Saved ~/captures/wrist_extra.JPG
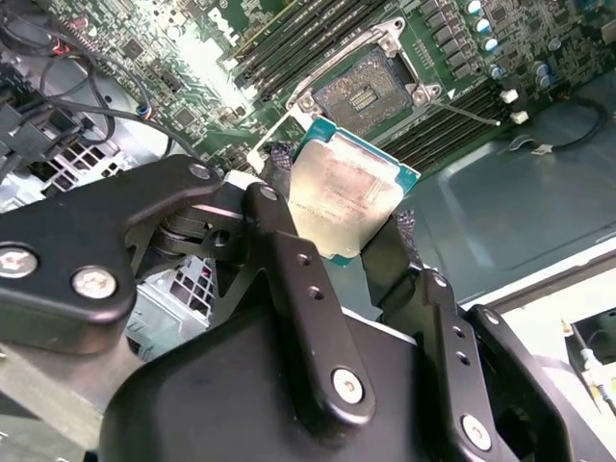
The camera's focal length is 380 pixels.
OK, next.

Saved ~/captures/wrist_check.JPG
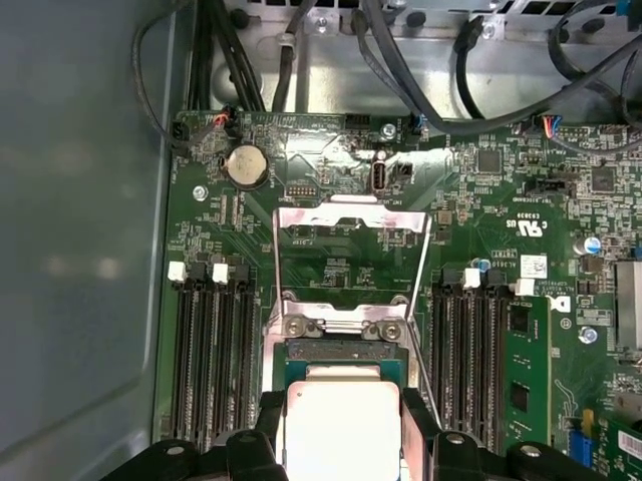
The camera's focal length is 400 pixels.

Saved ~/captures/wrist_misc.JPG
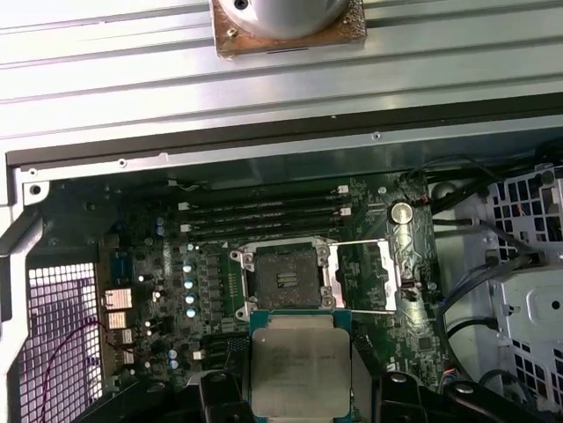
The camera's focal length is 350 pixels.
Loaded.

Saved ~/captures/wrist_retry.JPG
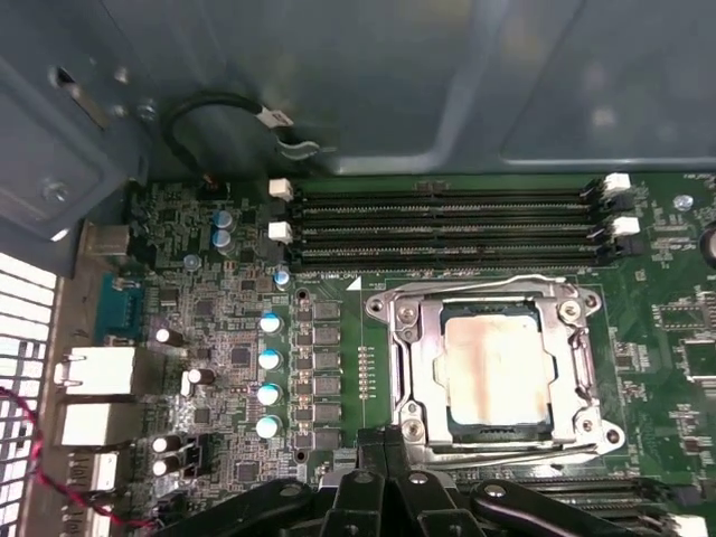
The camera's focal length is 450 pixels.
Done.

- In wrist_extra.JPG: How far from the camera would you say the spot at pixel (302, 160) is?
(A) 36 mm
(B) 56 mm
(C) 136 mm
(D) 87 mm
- C
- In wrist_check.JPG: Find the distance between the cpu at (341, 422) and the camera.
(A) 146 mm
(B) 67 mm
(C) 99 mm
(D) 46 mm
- A
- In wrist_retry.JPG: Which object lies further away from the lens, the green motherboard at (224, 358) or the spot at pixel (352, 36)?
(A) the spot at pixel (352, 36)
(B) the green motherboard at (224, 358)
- B
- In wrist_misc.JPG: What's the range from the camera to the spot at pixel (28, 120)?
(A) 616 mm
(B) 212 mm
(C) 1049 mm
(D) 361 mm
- D
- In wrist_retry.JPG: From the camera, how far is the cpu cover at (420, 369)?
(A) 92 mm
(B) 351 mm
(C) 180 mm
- C
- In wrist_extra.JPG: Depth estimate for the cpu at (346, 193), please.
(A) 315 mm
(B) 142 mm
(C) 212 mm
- B
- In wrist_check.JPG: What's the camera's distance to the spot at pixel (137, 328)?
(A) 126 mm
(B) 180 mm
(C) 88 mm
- B
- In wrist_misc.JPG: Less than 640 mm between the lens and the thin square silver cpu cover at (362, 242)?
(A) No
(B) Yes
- B
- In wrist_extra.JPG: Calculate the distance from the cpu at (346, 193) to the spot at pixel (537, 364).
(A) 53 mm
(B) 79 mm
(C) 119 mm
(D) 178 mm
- B
